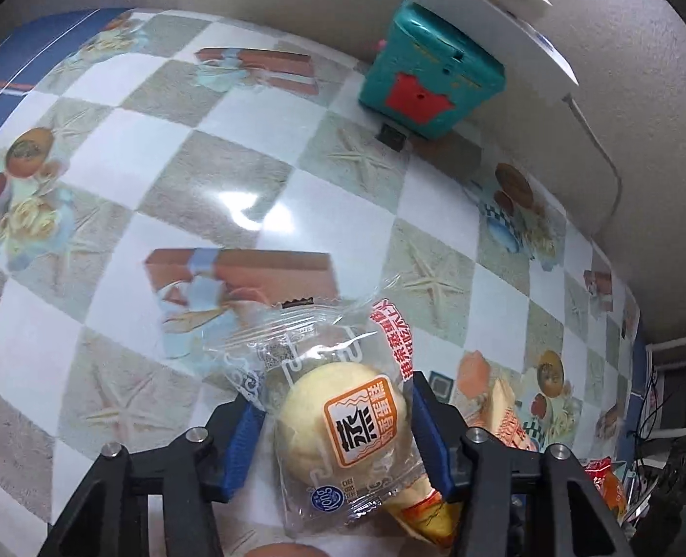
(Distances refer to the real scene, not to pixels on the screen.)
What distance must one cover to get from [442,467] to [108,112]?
0.248 metres

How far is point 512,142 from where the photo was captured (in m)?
0.247

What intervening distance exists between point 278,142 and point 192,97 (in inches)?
2.77

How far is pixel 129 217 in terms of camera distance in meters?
0.122

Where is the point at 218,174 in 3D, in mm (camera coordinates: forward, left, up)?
(146, 66, 57)

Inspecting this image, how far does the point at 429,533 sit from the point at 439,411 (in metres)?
0.090

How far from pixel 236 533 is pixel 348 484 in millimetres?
70

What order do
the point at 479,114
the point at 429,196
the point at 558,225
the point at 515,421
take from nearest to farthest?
1. the point at 515,421
2. the point at 429,196
3. the point at 479,114
4. the point at 558,225

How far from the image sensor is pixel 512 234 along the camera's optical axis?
224mm

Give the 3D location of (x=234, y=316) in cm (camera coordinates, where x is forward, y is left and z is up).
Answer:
(13.1, 5.0, -1.7)

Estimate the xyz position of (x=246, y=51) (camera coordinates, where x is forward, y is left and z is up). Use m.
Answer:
(0.178, 0.073, 0.181)

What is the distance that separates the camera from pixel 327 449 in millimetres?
92

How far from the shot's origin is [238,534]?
10.0 cm

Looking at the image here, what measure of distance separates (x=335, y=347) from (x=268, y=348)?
27 mm

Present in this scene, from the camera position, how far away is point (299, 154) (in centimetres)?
16.7

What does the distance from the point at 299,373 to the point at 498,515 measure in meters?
0.082

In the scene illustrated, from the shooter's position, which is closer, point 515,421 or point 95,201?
point 95,201

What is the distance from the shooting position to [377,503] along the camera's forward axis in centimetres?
10.1

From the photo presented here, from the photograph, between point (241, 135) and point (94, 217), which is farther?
point (241, 135)

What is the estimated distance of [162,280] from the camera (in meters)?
0.122

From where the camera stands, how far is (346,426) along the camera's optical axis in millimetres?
94

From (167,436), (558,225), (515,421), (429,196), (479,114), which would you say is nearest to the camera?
(167,436)

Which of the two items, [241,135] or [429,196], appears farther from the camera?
[429,196]
